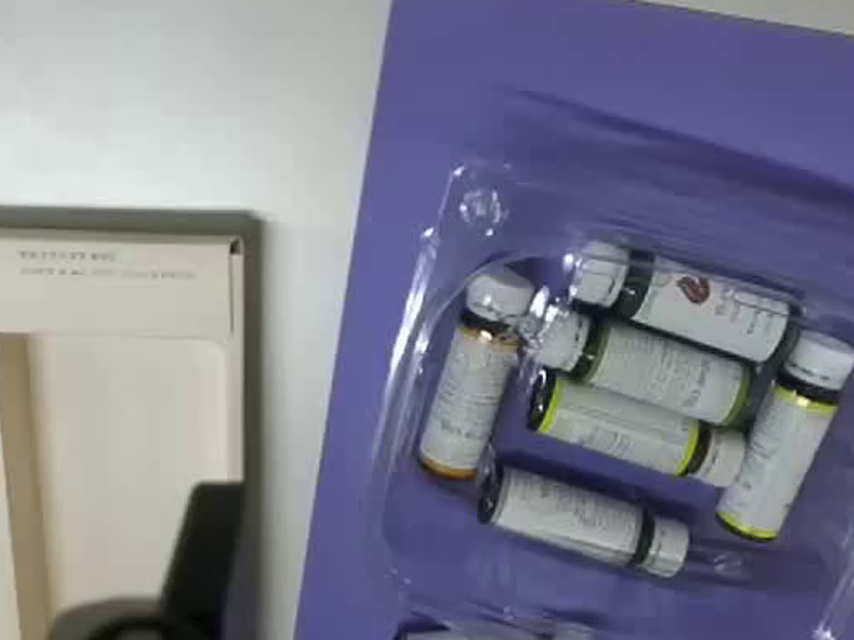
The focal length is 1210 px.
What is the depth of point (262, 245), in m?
0.445
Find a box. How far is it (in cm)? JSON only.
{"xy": [20, 349], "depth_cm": 46.4}
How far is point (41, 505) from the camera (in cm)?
49.1
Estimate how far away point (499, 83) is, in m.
0.416
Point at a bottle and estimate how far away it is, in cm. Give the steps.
Pixel: (795, 415)
Opposite edges: (740, 535), (832, 337)
Span in pixels = sqrt((832 - 740)^2 + (535 - 337)^2) = 218 px
Actual span: about 8.1 cm
Distance = focal length * actual span / span in pixels = 1210 * 8.1 / 218 = 45.0 cm
